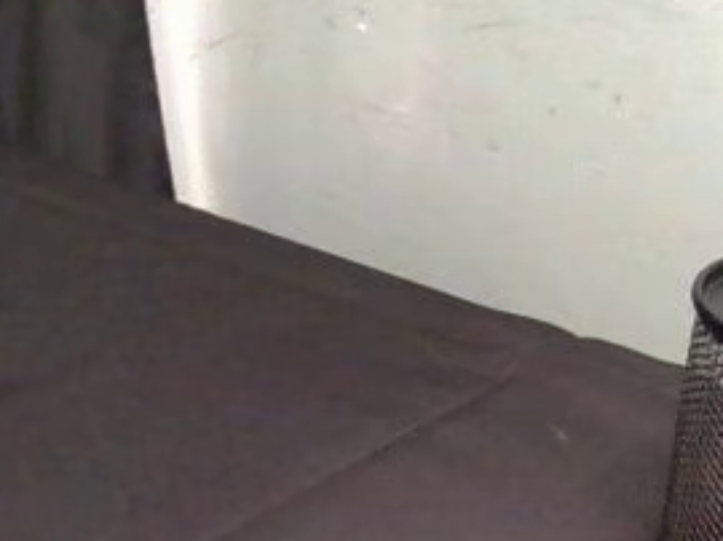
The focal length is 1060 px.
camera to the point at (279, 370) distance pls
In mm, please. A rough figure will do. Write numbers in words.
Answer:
Four hundred fifty-four millimetres
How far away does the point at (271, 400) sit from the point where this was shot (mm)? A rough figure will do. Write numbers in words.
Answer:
Four hundred twenty-nine millimetres
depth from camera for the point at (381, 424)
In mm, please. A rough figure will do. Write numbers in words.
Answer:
Four hundred eleven millimetres
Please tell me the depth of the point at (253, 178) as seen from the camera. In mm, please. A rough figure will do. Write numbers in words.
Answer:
One thousand seventy-one millimetres
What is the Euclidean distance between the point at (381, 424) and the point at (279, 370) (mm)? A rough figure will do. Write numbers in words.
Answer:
Sixty-four millimetres
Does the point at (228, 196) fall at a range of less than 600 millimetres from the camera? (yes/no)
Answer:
No
